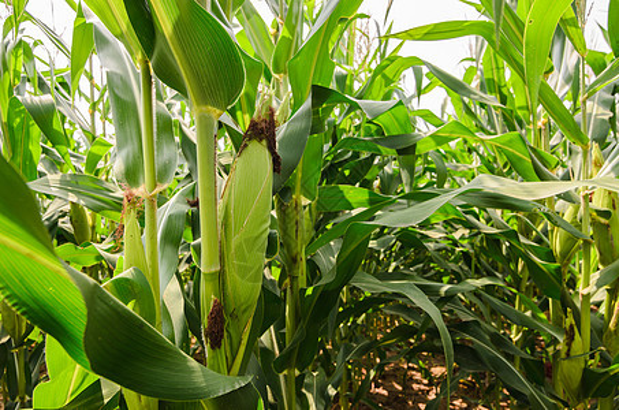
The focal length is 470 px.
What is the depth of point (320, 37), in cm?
59.7
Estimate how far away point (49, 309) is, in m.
0.380
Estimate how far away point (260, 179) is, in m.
0.491
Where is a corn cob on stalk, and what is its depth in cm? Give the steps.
Pixel: (242, 242)
Endpoints: (226, 371), (269, 111)
Size in the image = √((269 − 226)² + (371 − 111)²) = 264 px
True size ≈ 27.0 cm
Distance = focal length × true size ÷ size in the image = 470 × 27.0 ÷ 264 = 48.1 cm
